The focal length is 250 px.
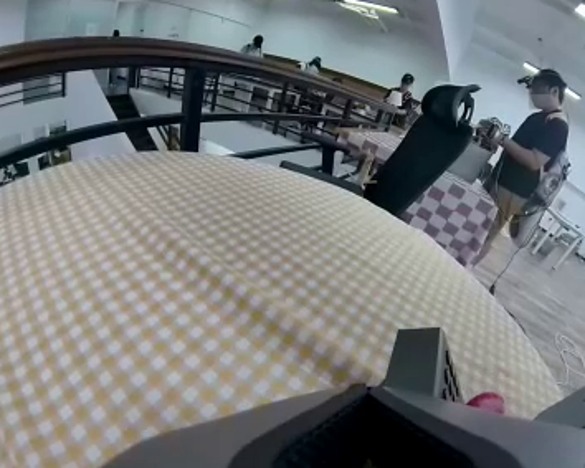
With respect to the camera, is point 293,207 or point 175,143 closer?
point 293,207

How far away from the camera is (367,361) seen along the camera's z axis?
0.795 ft

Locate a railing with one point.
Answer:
(85, 55)

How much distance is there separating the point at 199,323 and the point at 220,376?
66 millimetres

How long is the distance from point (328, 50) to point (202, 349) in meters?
8.092

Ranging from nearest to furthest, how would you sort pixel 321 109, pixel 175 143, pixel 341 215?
pixel 341 215 → pixel 321 109 → pixel 175 143

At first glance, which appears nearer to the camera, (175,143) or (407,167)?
(407,167)

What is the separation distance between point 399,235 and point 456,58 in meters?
6.651

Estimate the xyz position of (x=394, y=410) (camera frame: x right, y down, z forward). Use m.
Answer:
(0.035, 0.066, 0.073)

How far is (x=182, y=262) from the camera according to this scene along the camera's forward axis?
322mm

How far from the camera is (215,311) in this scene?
268 millimetres

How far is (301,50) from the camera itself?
664.9 centimetres

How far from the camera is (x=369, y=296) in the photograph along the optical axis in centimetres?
32.7

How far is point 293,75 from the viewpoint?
1173 mm

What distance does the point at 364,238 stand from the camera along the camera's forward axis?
1.449 ft

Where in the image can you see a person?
(523, 162)

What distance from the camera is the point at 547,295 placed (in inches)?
81.20

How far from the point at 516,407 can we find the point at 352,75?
25.583ft

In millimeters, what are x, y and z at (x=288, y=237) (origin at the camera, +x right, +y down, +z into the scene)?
(-7, 5, 405)
